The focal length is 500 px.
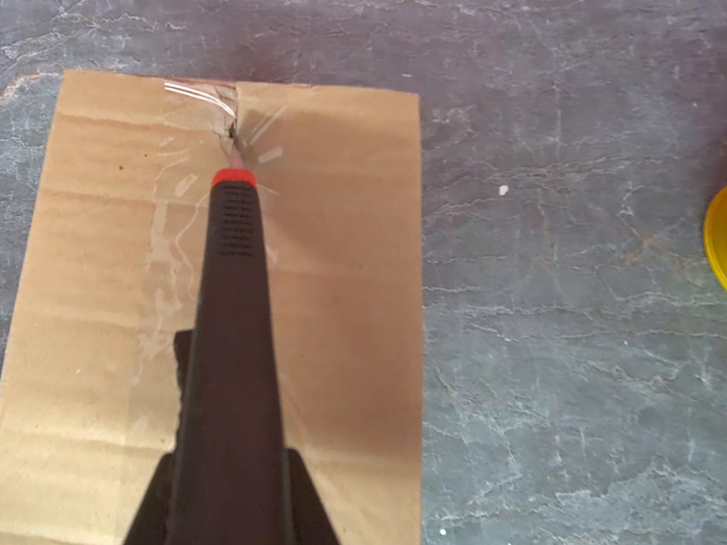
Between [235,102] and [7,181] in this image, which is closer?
[235,102]

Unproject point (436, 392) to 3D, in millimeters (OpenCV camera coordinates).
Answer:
(39, 66, 345)

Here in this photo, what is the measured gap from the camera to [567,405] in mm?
364

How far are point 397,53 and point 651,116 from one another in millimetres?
177

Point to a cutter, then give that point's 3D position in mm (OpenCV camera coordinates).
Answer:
(231,260), at (-26, -2, 97)

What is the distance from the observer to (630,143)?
398mm

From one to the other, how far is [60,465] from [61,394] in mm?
19

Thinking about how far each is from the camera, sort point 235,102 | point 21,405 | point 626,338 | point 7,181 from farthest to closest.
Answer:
point 626,338, point 7,181, point 235,102, point 21,405

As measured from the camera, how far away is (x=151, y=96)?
0.158 m

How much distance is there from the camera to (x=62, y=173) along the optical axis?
14.9cm

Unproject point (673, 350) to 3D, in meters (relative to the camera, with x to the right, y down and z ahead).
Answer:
(0.181, 0.040, 0.385)

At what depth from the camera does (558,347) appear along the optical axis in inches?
14.46

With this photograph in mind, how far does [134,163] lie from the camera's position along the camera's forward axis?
6.09 inches

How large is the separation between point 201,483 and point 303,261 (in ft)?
0.349

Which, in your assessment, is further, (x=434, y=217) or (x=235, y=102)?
(x=434, y=217)

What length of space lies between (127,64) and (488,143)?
0.260 meters

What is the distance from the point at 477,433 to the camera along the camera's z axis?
0.348 meters

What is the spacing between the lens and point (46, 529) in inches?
5.48
